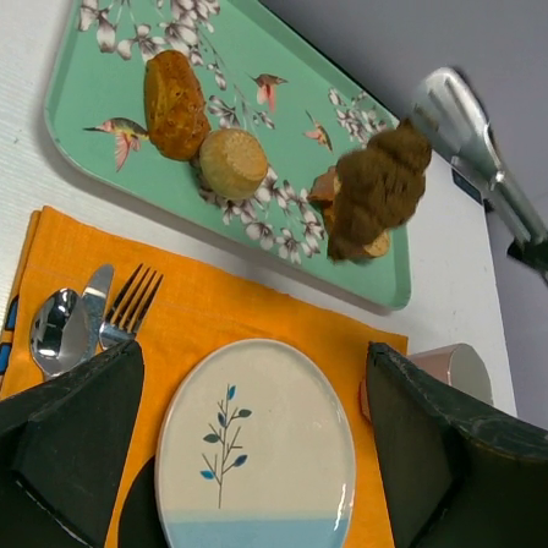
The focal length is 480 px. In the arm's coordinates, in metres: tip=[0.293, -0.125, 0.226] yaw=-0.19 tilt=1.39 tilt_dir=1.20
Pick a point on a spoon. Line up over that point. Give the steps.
Spoon: pixel (60, 339)
Where the gripper would land: (26, 428)
Offset right in the picture ≈ 0.005 m
Offset up in the picture ≈ 0.054 m
Picture right, in the arm's axes = (cos(yaw), sin(yaw)) = (cos(-0.19), sin(-0.19)) = (0.982, -0.189)
Picture up, in the arm's axes = (-sin(yaw), cos(yaw)) = (0.189, 0.982)
Move = offset right × picture right + offset up × picture up = 0.005 × (0.982, -0.189) + 0.054 × (0.189, 0.982) = (0.015, 0.052) m
Target = tip + move = (0.293, -0.125) + (0.015, 0.052) = (0.308, -0.073) m
Length of the move = √(0.015² + 0.052²) = 0.054 m
Lined up already (within 0.02 m)? 0.054 ≥ 0.02, so no
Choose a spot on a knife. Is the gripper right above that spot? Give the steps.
Knife: pixel (96, 294)
Where the gripper would land: (26, 428)
Offset right in the picture ≈ 0.026 m
Offset up in the picture ≈ 0.095 m
Picture right, in the arm's axes = (cos(yaw), sin(yaw)) = (cos(-0.19), sin(-0.19)) = (0.982, -0.189)
Picture up, in the arm's axes = (-sin(yaw), cos(yaw)) = (0.189, 0.982)
Move = offset right × picture right + offset up × picture up = 0.026 × (0.982, -0.189) + 0.095 × (0.189, 0.982) = (0.043, 0.088) m
Target = tip + move = (0.293, -0.125) + (0.043, 0.088) = (0.336, -0.037) m
Length of the move = √(0.043² + 0.088²) = 0.098 m
Lined up (within 0.02 m)? 0.098 ≥ 0.02, so no
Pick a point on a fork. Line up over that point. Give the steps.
Fork: pixel (125, 317)
Where the gripper would land: (26, 428)
Offset right in the picture ≈ 0.048 m
Offset up in the picture ≈ 0.083 m
Picture right, in the arm's axes = (cos(yaw), sin(yaw)) = (cos(-0.19), sin(-0.19)) = (0.982, -0.189)
Picture up, in the arm's axes = (-sin(yaw), cos(yaw)) = (0.189, 0.982)
Move = offset right × picture right + offset up × picture up = 0.048 × (0.982, -0.189) + 0.083 × (0.189, 0.982) = (0.063, 0.072) m
Target = tip + move = (0.293, -0.125) + (0.063, 0.072) = (0.356, -0.053) m
Length of the move = √(0.063² + 0.072²) = 0.096 m
Lined up already (within 0.02 m)? 0.096 ≥ 0.02, so no
